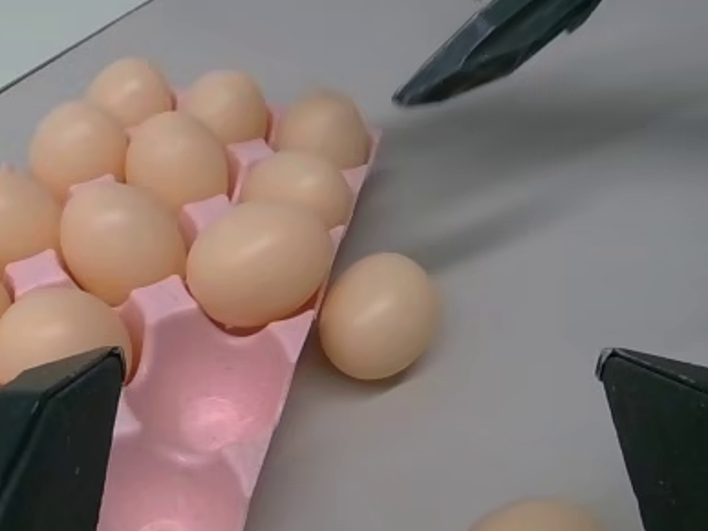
Checking: how far is point (374,171) from my camera right now? A rough figure will do.

~0.34 m

Checking: how far is point (337,476) from my camera right now? A rough figure will do.

~0.22 m

Checking: how far is point (699,345) from my camera right now? A rough figure will do.

~0.28 m

Checking: how far is point (430,455) from my camera right now? A rough figure will do.

~0.23 m

Checking: how far is point (392,392) from my camera right now? A rough figure will do.

~0.25 m

Checking: how far is point (414,374) from my camera right now? A rough figure will do.

~0.25 m

Estimate the camera's range to point (59,299). A rough figure will do.

~0.20 m

